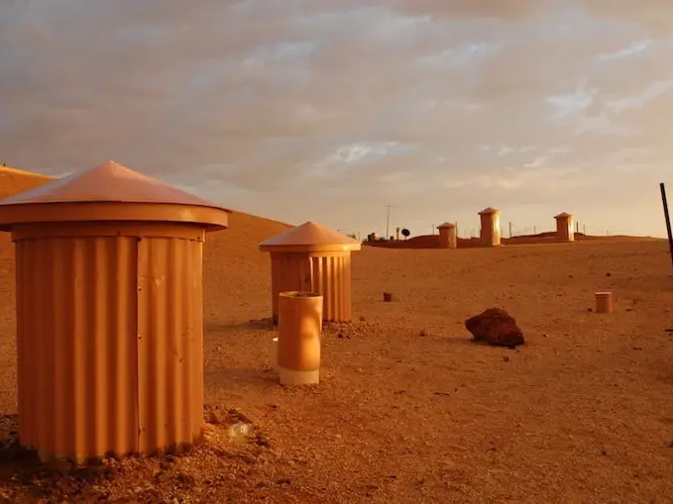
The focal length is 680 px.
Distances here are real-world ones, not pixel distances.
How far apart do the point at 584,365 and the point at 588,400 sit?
73.5 inches

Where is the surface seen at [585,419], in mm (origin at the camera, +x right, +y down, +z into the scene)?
(2142, 1443, 5850)

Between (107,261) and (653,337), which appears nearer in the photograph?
(107,261)

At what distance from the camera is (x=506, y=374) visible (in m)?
7.85

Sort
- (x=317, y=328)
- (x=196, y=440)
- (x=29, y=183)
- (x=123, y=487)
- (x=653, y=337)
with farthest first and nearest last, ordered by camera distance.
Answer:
(x=29, y=183) > (x=653, y=337) > (x=317, y=328) > (x=196, y=440) > (x=123, y=487)

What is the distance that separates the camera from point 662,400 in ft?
21.2

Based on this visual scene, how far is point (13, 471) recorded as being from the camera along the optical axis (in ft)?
13.3

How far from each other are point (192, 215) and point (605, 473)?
126 inches

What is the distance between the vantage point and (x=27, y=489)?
3.84m

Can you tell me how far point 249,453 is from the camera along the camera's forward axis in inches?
186

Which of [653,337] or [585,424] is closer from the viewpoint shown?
[585,424]

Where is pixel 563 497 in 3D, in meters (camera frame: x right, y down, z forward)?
(1.36, 1.48, 4.08)

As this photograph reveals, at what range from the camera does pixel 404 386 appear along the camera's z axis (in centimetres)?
723

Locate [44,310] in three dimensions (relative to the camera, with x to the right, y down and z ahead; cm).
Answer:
(-179, 36, 413)

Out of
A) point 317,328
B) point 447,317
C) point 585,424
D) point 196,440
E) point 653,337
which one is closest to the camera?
point 196,440

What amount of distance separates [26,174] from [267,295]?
74.9ft

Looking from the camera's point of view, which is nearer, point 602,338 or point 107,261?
point 107,261

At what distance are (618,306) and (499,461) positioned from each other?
10.7m

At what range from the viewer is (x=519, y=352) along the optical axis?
30.5 ft

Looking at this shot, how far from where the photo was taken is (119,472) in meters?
4.04

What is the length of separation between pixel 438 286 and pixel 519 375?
491 inches

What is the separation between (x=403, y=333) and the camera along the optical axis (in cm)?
1108

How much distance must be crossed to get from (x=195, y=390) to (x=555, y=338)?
7.38 meters
